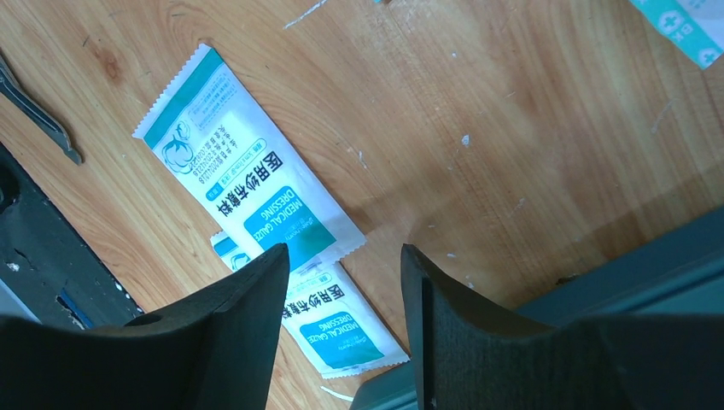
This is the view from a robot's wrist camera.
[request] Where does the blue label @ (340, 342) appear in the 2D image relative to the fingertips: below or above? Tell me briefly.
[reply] The blue label @ (340, 342) appears below the fingertips in the 2D image.
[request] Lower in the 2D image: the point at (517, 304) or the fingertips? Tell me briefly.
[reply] In the 2D image, the point at (517, 304) appears lower than the fingertips.
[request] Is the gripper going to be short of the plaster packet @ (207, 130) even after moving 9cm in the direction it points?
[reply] nope
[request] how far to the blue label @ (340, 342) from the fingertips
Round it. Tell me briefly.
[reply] 6cm, roughly.
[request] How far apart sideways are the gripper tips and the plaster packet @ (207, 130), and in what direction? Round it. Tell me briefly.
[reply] 6cm left, approximately.
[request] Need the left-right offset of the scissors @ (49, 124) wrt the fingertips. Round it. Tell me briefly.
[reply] It's 16cm left.
